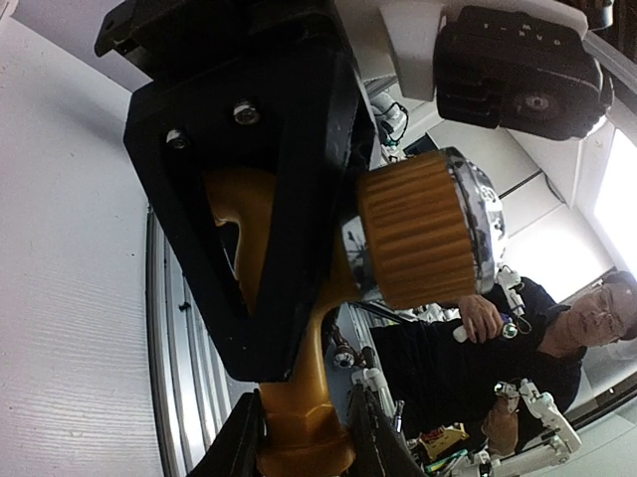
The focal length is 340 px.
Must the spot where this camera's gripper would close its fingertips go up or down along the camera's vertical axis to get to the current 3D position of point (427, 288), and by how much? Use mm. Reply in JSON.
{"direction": "up", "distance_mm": 40}

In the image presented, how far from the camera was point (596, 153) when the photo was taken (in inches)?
107.05

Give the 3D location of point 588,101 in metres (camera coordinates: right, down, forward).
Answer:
(0.080, -0.038, 0.069)

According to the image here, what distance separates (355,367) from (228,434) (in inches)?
24.05

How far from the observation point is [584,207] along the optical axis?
3.514 m

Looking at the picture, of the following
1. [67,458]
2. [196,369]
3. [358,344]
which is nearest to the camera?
[67,458]

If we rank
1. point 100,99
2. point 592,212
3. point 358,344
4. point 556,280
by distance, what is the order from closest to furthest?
point 100,99 < point 358,344 < point 592,212 < point 556,280

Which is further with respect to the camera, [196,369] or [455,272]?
[196,369]

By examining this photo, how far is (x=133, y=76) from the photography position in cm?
52.8

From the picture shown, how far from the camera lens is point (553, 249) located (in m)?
3.910

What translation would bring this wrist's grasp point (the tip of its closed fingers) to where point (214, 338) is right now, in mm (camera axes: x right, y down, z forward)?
(-24, -26, -15)

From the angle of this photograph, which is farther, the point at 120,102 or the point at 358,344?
the point at 358,344

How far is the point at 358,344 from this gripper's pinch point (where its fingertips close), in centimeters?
67.7

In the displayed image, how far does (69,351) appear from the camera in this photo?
25.2cm

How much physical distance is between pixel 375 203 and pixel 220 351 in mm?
51

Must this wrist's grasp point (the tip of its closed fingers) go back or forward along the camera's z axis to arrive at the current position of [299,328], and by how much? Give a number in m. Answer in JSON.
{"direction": "back", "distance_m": 0.020}

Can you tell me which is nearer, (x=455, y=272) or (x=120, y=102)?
(x=455, y=272)

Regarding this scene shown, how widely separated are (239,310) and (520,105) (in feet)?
0.332

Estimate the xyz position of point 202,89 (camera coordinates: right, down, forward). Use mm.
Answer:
(-27, -36, 77)

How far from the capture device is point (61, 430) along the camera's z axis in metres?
0.203

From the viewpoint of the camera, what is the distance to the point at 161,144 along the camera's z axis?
0.265 ft

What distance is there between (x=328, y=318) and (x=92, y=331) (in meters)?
0.305

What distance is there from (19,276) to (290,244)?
1.066 feet

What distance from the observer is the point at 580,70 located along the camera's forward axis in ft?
0.205

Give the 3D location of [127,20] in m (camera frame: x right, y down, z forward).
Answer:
(-0.048, -0.056, 0.069)

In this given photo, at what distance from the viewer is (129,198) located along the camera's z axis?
0.426 meters

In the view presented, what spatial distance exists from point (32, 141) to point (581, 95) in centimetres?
49.3
